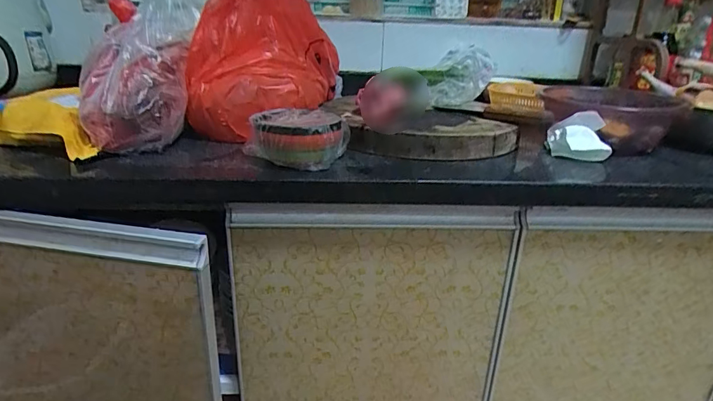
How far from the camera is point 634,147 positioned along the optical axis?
710 millimetres

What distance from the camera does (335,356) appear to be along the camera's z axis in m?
0.703

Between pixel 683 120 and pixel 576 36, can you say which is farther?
pixel 576 36

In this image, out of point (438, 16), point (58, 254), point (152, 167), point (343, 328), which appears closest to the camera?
point (58, 254)

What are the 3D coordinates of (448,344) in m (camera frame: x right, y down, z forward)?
(0.141, 0.223, 0.698)

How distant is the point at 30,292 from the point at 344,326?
0.420 m

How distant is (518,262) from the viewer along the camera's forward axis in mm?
644

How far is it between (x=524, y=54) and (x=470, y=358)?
70.3 cm

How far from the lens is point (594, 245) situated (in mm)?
641

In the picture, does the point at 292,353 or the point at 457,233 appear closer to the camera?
the point at 457,233

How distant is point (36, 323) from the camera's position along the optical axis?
23.71 inches

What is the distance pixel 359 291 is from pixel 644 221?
0.412m

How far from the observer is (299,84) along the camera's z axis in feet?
2.394

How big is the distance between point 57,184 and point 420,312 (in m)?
0.508

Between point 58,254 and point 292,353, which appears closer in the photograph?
point 58,254

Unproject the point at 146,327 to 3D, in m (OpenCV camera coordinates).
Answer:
(-0.266, 0.160, 0.572)

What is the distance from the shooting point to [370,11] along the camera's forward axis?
1.007 meters

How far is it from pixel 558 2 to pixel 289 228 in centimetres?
86.6

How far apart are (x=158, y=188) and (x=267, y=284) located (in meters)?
0.199

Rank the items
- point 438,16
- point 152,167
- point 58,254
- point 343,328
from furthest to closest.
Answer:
point 438,16 > point 343,328 > point 152,167 > point 58,254

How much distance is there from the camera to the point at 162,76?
0.647m

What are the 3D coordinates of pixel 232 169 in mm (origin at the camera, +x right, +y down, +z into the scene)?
(-166, -41, 605)

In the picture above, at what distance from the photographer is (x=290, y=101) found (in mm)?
720
